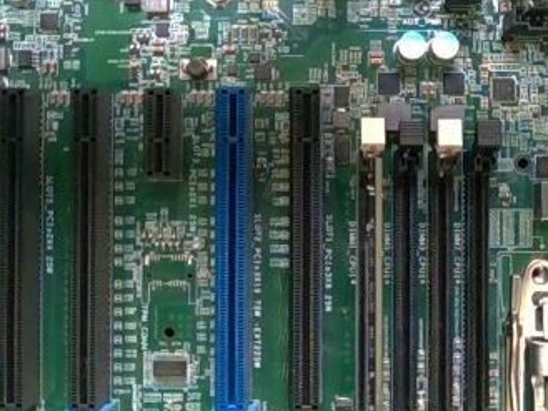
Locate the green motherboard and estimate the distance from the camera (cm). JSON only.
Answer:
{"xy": [164, 368], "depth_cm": 19.4}

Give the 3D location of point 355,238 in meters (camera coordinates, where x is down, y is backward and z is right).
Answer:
(0.010, -0.189, 0.024)

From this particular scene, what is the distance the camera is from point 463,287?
0.186 metres

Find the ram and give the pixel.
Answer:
(375, 285)

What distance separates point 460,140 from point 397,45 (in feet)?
0.115

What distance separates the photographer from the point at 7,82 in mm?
197

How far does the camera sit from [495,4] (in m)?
0.187

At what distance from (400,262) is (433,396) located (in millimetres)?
40

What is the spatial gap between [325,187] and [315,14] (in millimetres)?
51

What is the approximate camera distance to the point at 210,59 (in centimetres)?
19.4

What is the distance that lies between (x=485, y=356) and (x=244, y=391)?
0.069 m

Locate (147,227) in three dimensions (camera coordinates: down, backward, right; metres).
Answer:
(0.006, -0.195, -0.036)

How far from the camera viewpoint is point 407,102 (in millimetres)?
189

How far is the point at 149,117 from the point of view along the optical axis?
0.189 m

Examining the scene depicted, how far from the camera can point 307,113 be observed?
0.615 feet

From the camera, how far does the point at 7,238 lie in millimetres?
191
